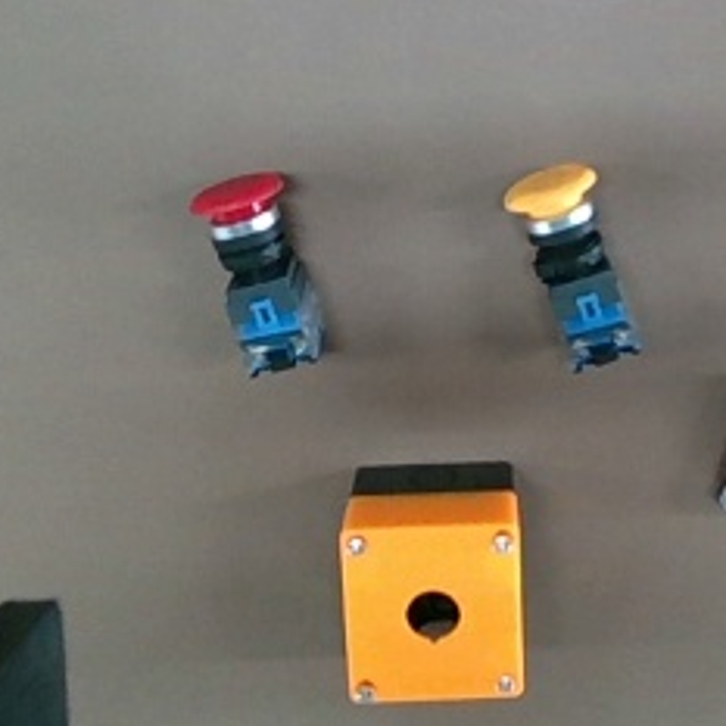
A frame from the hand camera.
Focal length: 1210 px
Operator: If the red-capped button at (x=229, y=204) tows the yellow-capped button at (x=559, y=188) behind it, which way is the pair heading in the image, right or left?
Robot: left
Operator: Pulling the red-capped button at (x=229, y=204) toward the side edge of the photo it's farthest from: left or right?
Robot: right
